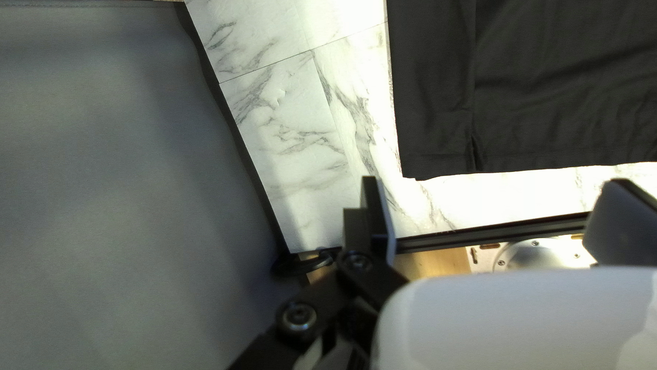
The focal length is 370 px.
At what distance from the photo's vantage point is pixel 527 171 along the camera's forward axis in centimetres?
49.3

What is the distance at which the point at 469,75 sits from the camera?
1.505ft

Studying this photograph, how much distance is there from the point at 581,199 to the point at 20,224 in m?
0.62

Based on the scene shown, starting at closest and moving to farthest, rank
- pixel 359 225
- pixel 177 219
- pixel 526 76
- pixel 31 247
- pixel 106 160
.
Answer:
1. pixel 359 225
2. pixel 31 247
3. pixel 106 160
4. pixel 526 76
5. pixel 177 219

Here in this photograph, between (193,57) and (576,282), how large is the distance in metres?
0.59

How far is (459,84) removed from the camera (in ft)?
1.53

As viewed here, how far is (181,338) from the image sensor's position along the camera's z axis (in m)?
0.46

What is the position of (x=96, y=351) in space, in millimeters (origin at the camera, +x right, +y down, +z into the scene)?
(-231, 154, 370)

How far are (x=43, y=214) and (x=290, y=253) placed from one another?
387mm

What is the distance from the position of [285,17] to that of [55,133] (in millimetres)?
303

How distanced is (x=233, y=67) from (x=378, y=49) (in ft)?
0.70

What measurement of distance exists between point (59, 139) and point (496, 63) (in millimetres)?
485

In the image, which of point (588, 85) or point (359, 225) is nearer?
point (359, 225)

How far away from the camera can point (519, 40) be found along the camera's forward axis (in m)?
0.43

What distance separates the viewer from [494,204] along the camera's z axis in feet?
1.73

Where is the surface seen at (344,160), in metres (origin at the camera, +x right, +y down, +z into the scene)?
(0.021, -0.053, 0.563)

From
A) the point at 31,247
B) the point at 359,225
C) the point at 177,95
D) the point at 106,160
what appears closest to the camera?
the point at 359,225

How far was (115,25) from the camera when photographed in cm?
45.5

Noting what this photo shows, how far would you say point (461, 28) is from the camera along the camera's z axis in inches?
17.39

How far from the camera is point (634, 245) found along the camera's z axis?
125mm

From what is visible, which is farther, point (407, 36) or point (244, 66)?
point (244, 66)

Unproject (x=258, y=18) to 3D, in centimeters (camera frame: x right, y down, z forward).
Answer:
(-9.7, -23.9, 50.8)

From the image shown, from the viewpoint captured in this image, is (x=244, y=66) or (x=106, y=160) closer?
(x=106, y=160)
